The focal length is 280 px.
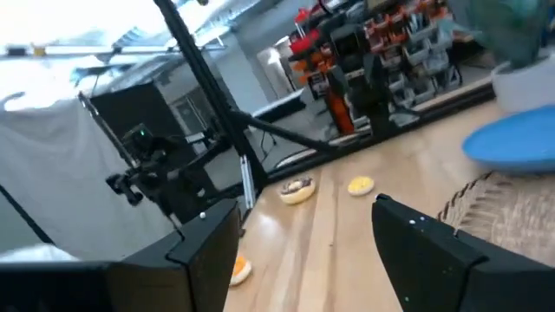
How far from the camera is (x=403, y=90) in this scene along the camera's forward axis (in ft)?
7.08

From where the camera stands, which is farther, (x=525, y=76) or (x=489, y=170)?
(x=525, y=76)

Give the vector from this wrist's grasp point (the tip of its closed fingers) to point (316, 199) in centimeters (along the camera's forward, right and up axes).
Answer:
(47.5, 6.8, -6.8)

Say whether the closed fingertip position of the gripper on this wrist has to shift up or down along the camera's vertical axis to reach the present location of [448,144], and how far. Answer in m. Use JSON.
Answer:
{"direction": "up", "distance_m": 0.044}

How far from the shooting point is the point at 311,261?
407 mm

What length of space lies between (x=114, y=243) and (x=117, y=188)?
4.899 ft

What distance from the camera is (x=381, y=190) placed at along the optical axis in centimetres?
49.3

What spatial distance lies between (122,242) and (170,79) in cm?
340.4

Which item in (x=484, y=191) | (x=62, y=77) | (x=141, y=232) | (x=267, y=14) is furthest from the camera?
(x=267, y=14)

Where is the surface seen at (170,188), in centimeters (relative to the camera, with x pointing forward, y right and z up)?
(82.3, -31.9, -9.0)

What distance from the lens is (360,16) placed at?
2037 millimetres

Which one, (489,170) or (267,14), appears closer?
(489,170)

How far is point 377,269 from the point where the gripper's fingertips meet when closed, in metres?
0.28

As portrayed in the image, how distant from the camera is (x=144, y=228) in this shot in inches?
84.42

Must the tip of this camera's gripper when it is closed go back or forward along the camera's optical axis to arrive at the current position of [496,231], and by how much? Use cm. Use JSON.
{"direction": "forward", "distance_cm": 18.7}

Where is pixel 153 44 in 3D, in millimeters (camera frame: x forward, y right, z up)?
(4365, -1956, 1771)

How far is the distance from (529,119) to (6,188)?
2.41 meters

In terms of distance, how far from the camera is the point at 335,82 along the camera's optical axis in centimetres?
53.7

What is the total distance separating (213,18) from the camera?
4.93m

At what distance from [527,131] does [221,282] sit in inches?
20.32

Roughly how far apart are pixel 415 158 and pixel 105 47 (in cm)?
472.0

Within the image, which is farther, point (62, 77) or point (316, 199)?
point (62, 77)

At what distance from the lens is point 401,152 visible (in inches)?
23.19

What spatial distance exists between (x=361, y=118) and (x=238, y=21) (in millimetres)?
4838

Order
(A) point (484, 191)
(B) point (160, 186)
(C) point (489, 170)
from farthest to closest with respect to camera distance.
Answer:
(B) point (160, 186) > (C) point (489, 170) > (A) point (484, 191)

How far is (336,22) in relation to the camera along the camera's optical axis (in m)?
0.56

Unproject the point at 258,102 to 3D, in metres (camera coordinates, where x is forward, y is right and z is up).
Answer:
(5.282, -0.380, 1.036)
